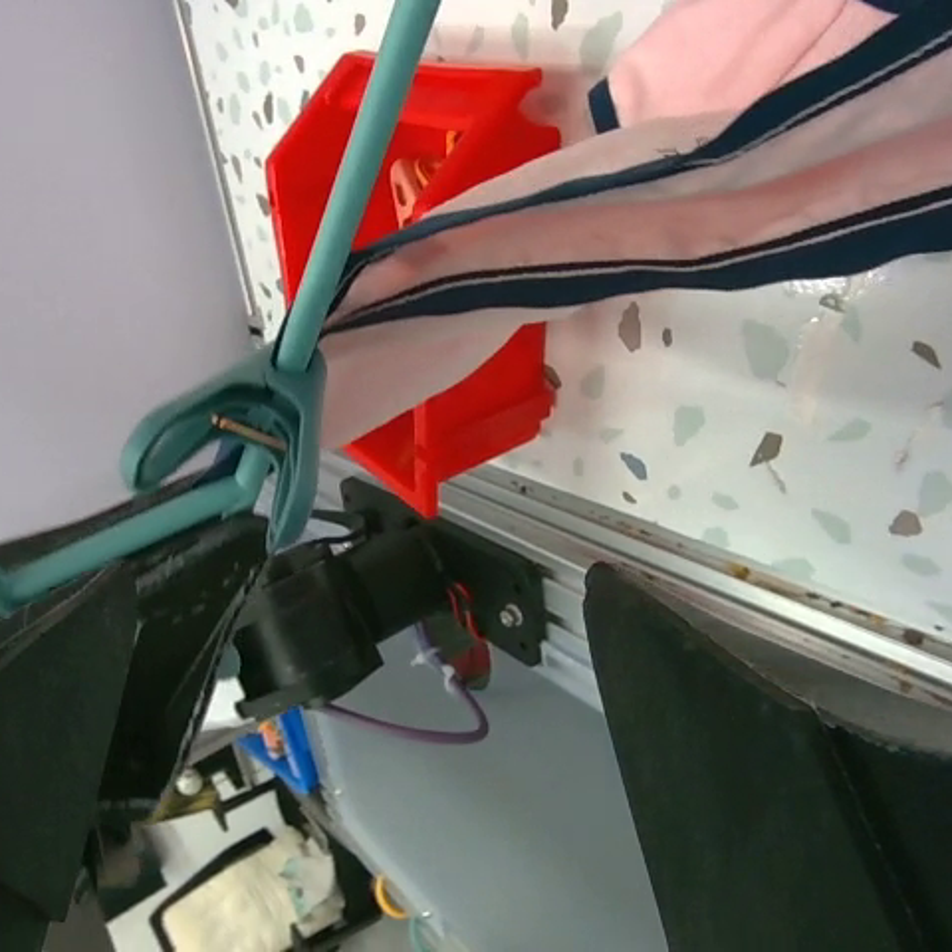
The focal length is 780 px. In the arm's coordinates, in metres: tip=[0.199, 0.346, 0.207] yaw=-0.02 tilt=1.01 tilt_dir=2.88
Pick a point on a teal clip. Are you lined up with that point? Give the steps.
Teal clip: pixel (264, 397)
Spot straight below the gripper: (905, 329)
Offset right in the picture ≈ -0.033 m
Offset up in the picture ≈ 0.024 m, ignoring height (the point only appears below the landing spot because of the viewpoint)
Picture right, in the arm's axes = (cos(yaw), sin(yaw)) = (cos(-0.02), sin(-0.02)) = (1.000, -0.020)
Picture up, in the arm's axes = (-sin(yaw), cos(yaw)) = (0.020, 1.000)
Move = offset right × picture right + offset up × picture up = -0.033 × (1.000, -0.020) + 0.024 × (0.020, 1.000) = (-0.033, 0.025) m
Target = tip + move = (0.199, 0.346) + (-0.033, 0.025) = (0.166, 0.371) m
Length of the move = √((-0.033)² + 0.025²) = 0.041 m
Lined up (within 0.02 m)? 0.041 ≥ 0.02, so no
